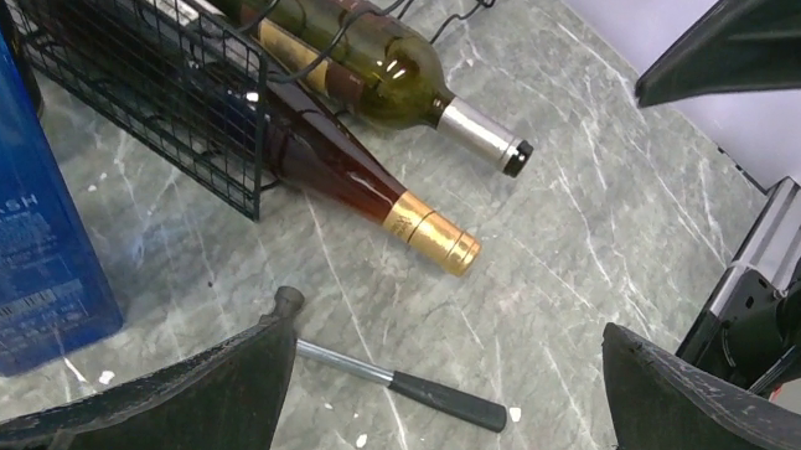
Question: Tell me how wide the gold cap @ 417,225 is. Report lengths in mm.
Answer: 27

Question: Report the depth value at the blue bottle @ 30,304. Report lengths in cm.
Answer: 22.8

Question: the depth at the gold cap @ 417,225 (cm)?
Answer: 34.4

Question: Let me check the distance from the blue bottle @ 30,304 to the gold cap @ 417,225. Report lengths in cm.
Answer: 19.9

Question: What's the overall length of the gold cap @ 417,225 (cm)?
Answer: 6.0

